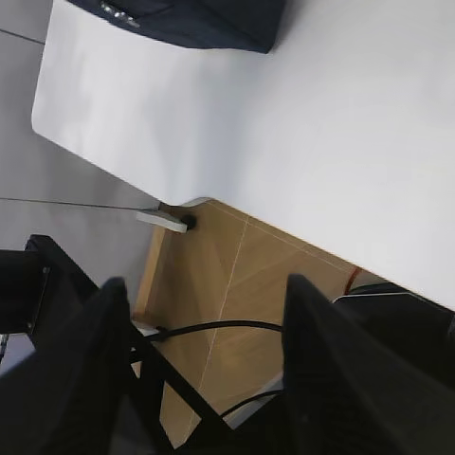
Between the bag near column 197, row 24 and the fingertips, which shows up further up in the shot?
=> the bag near column 197, row 24
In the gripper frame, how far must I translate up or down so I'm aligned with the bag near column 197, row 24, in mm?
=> up by 56 mm
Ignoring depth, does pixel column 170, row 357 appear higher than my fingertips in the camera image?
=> no
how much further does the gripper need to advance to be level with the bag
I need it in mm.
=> about 270 mm
